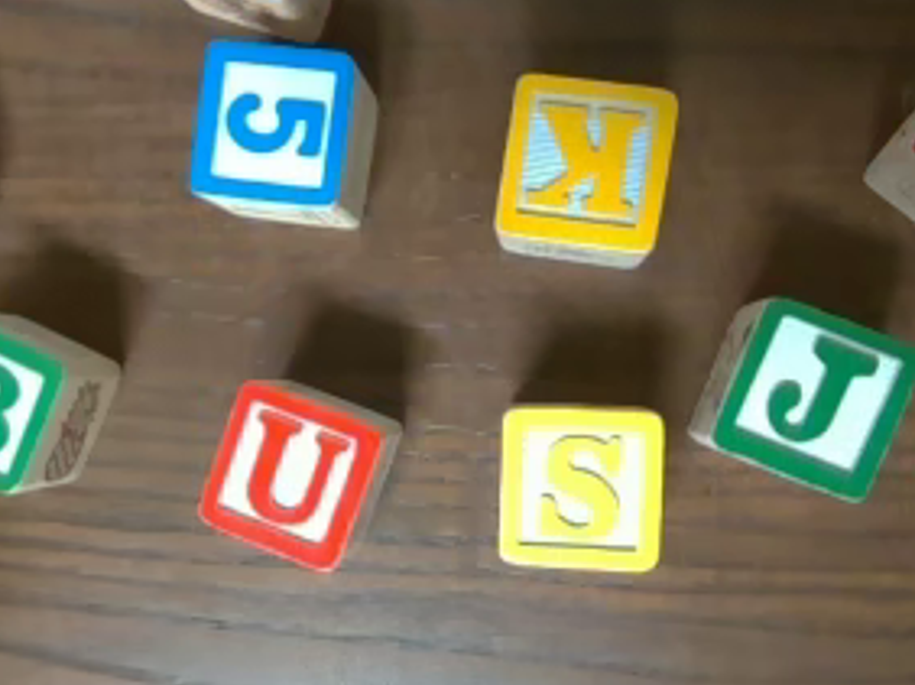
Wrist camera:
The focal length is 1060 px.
Operator: If things can only be pushed rightward in the camera's view, which of the yellow-topped end cube @ <582, 456> or the green-topped cube @ <799, 413> should be pushed to widen the gap between them?
[A] the green-topped cube [B] the yellow-topped end cube
Robot: A
Operator: Suppose a caption reads 'the yellow-topped end cube @ <582, 456> appears on the right side of the green-topped cube @ <799, 413>'. Is the caption correct?
[A] yes [B] no
Robot: B
